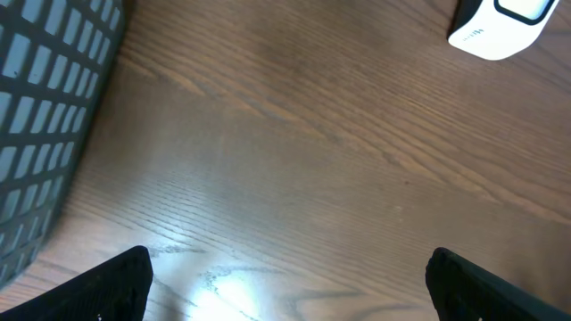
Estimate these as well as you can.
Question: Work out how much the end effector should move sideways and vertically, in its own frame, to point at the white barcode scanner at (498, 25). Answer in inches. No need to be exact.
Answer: Right 10 in, then up 3 in

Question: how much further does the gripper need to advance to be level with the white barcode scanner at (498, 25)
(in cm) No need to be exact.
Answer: 31 cm

